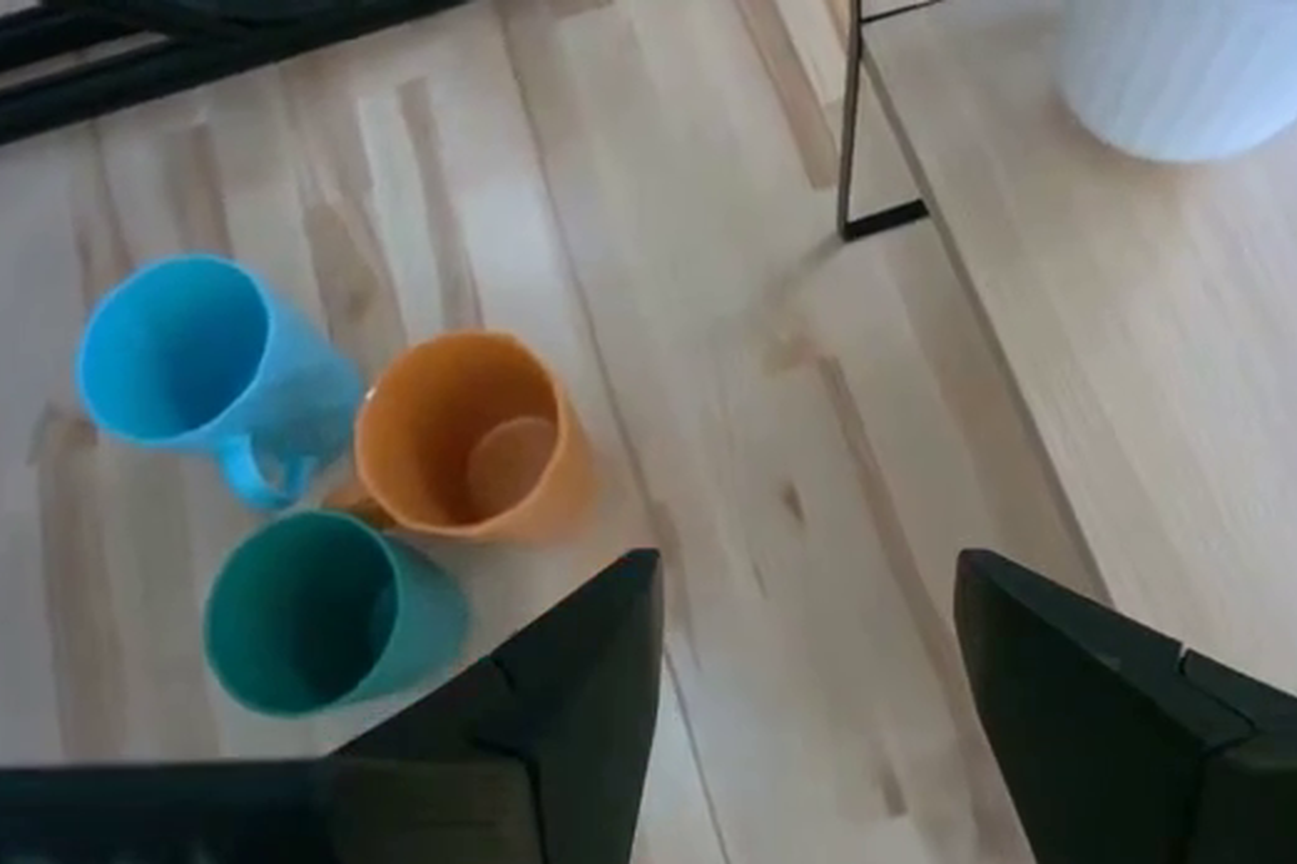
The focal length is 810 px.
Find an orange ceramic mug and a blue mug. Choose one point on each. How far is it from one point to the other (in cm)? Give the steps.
Orange ceramic mug: pixel (471, 451), depth ≈ 41.7 cm
Blue mug: pixel (212, 374), depth ≈ 41.2 cm
Difference across the image ≈ 13.8 cm
Depth difference = 41.7 − 41.2 = 0.5 cm
Straight-line distance = √(difference across the image² + depth difference²) = √(13.8² + 0.5²) = 13.8 cm
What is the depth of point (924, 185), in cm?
29.6
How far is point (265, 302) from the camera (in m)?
0.35
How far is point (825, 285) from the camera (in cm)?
44.3
